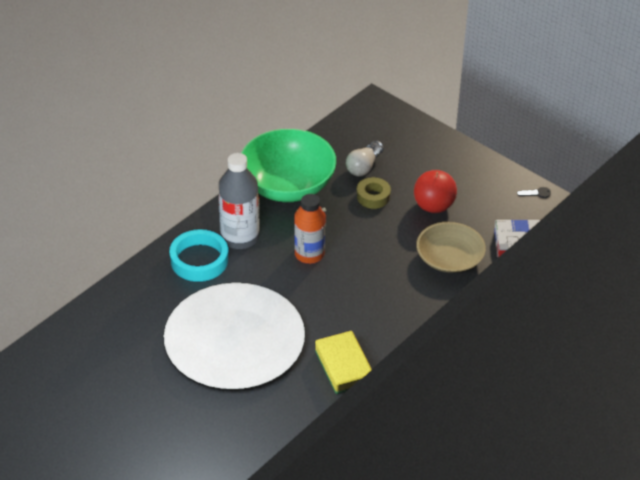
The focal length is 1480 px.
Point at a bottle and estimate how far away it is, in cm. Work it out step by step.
Location: (310, 230)
Opposite edges: (295, 228), (324, 228)
Size in pixels = 324 − 295 = 29 px
True size ≈ 4.7 cm
Distance = focal length × true size ÷ size in pixels = 1480 × 4.7 ÷ 29 = 239.9 cm
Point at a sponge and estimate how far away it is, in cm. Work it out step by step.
Location: (342, 360)
Opposite edges: (324, 369), (361, 351)
Size in pixels = √((361 − 324)² + (369 − 351)²) = 41 px
True size ≈ 6.5 cm
Distance = focal length × true size ÷ size in pixels = 1480 × 6.5 ÷ 41 = 234.6 cm
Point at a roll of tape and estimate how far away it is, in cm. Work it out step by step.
Location: (194, 240)
Opposite edges: (170, 255), (227, 255)
Size in pixels = 227 − 170 = 57 px
True size ≈ 9.3 cm
Distance = focal length × true size ÷ size in pixels = 1480 × 9.3 ÷ 57 = 241.5 cm
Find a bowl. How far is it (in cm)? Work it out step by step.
Location: (451, 247)
Opposite edges: (417, 247), (484, 247)
Size in pixels = 484 − 417 = 67 px
True size ≈ 11.1 cm
Distance = focal length × true size ÷ size in pixels = 1480 × 11.1 ÷ 67 = 245.2 cm
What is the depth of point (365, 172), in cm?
258.2
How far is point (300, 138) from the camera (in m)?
2.61
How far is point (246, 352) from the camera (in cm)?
230.5
